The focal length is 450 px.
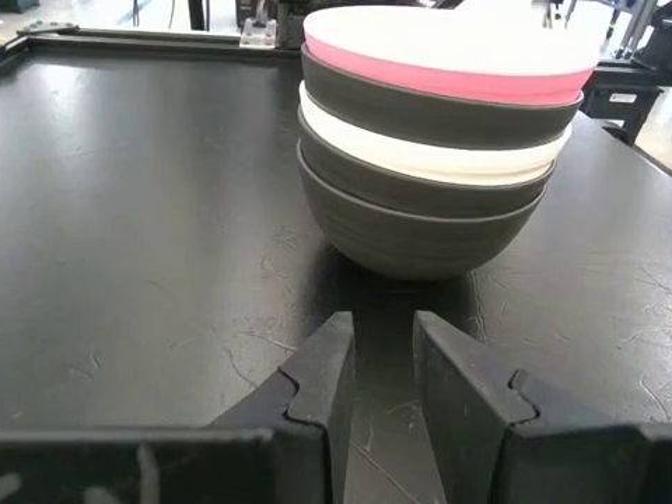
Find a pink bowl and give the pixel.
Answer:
(452, 70)

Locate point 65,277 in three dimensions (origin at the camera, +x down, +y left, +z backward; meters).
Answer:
(0.016, 0.164, -0.275)

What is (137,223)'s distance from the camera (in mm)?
326

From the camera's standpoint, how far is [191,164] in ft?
1.313

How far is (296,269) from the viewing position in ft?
0.978

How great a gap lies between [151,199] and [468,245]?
244mm

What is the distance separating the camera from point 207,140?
0.441m

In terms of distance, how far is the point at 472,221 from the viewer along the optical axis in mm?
224

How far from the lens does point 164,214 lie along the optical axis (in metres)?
0.336

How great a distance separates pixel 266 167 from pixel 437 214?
0.726 feet

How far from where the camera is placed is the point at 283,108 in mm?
519

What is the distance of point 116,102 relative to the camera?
1.638 ft

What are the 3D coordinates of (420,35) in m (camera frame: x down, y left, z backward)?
(-0.134, -0.052, -0.279)

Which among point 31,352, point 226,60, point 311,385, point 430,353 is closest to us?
point 311,385

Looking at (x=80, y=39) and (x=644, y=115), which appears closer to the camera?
(x=80, y=39)

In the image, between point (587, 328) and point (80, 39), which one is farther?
point (80, 39)

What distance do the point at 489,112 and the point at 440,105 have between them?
21 millimetres

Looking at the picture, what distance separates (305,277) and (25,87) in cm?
45.0
